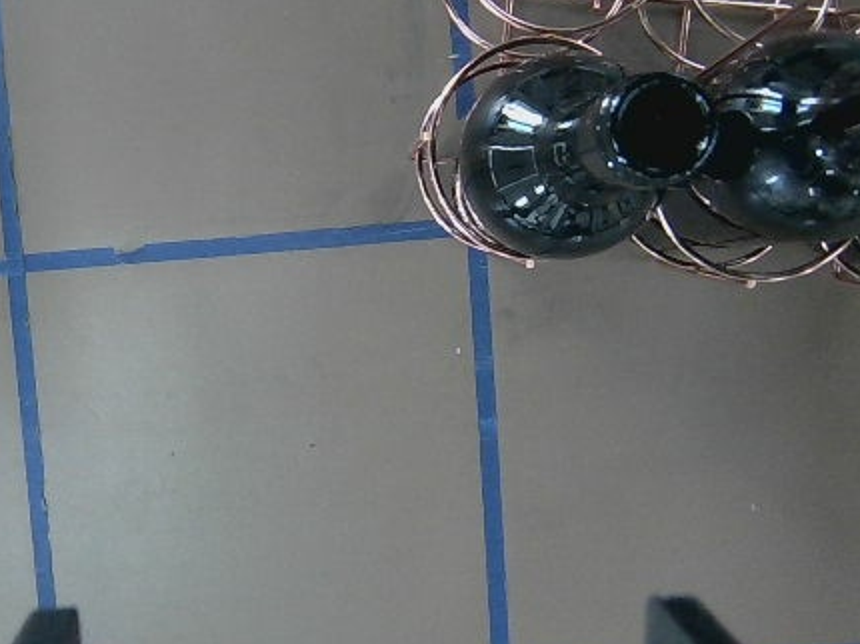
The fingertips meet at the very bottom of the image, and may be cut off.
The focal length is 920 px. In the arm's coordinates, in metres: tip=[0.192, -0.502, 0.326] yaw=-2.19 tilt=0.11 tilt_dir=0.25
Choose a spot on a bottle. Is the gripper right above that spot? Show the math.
Bottle: at (575, 145)
Going straight down, the gripper lands at: (364, 374)
Gap right in the picture ≈ 0.063 m
Gap up in the picture ≈ 0.094 m
Picture right, in the arm's axes = (cos(yaw), sin(yaw)) = (cos(-2.19), sin(-2.19)) = (-0.580, -0.814)
Picture up, in the arm's axes = (-sin(yaw), cos(yaw)) = (0.814, -0.580)
Move = gap right × picture right + gap up × picture up = 0.063 × (-0.580, -0.814) + 0.094 × (0.814, -0.580) = (0.040, -0.106) m
Target = tip + move = (0.192, -0.502) + (0.040, -0.106) = (0.232, -0.608) m
Distance to move = √(0.040² + (-0.106)²) = 0.113 m
Lined up (within 0.02 m)? 0.113 ≥ 0.02, so no
